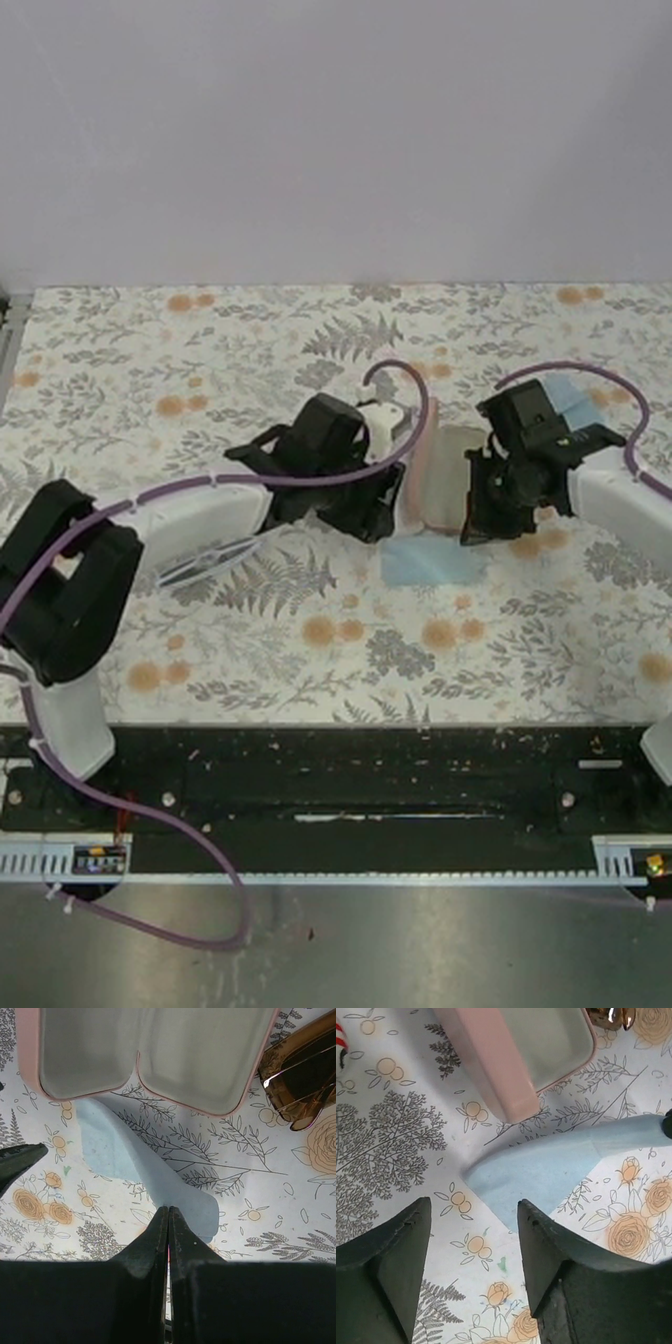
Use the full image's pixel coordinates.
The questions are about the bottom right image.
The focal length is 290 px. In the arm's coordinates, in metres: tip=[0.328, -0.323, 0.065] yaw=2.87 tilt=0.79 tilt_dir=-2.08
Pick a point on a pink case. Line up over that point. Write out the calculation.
Pink case: pixel (528, 1040)
Where the gripper would land: (456, 1188)
Offset right in the picture ~ 0.048 m
Offset up in the picture ~ 0.101 m
Picture right, in the arm's axes = (cos(yaw), sin(yaw)) = (cos(2.87), sin(2.87)) = (-0.963, 0.268)
Picture up, in the arm's axes = (-sin(yaw), cos(yaw)) = (-0.268, -0.963)
Move = offset right * picture right + offset up * picture up = 0.048 * (-0.963, 0.268) + 0.101 * (-0.268, -0.963) = (-0.073, -0.084) m
Target = tip + move = (0.328, -0.323) + (-0.073, -0.084) = (0.255, -0.407) m
Length of the move = sqrt((-0.073)**2 + (-0.084)**2) = 0.111 m
Lined up before the move (within 0.02 m)? 0.111 >= 0.02, so no
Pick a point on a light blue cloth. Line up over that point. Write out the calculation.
Light blue cloth: pixel (557, 1166)
Where the gripper would land: (456, 1188)
Offset right in the picture ~ 0.075 m
Offset up in the picture ~ 0.015 m
Picture right, in the arm's axes = (cos(yaw), sin(yaw)) = (cos(2.87), sin(2.87)) = (-0.963, 0.268)
Picture up, in the arm's axes = (-sin(yaw), cos(yaw)) = (-0.268, -0.963)
Move = offset right * picture right + offset up * picture up = 0.075 * (-0.963, 0.268) + 0.015 * (-0.268, -0.963) = (-0.076, 0.006) m
Target = tip + move = (0.328, -0.323) + (-0.076, 0.006) = (0.252, -0.317) m
Length of the move = sqrt((-0.076)**2 + 0.006**2) = 0.076 m
Lined up before the move (within 0.02 m)? 0.076 >= 0.02, so no
